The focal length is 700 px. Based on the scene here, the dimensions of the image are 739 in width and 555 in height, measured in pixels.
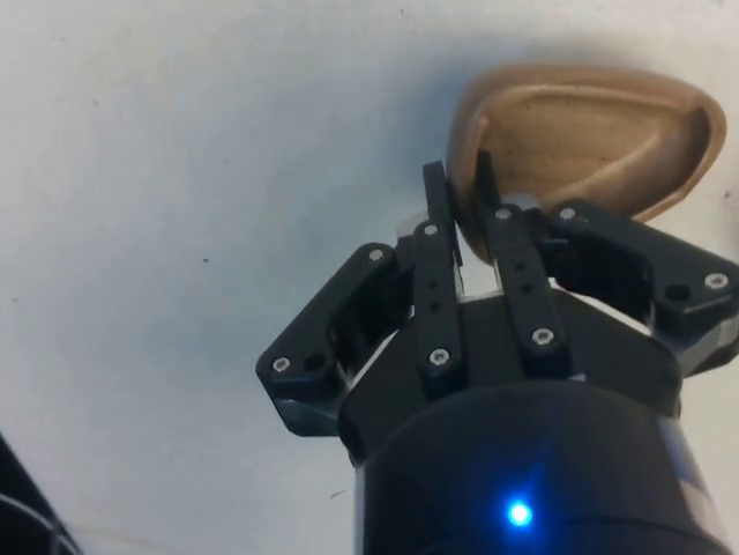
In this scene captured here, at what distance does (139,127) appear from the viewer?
0.308 m

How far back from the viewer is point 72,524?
0.557 meters

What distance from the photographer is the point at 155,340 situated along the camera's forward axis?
1.319ft

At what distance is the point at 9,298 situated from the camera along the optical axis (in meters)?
0.388

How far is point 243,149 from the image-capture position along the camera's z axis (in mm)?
311

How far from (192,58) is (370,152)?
0.082 metres

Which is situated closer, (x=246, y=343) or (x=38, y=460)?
(x=246, y=343)

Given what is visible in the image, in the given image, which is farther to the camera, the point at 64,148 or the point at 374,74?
the point at 64,148

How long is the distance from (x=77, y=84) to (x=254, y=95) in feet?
0.245

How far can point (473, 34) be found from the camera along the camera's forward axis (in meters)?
0.267

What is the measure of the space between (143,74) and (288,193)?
7.8cm

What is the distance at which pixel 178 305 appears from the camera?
38.2 cm

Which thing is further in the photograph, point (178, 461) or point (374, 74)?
point (178, 461)

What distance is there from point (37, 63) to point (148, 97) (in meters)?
0.046

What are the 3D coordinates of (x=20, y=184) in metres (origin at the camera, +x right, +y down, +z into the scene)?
(-0.166, -0.050, 0.335)

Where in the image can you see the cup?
(588, 127)

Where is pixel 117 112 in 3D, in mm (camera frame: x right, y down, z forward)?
(-110, -76, 304)

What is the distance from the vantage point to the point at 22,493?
532mm
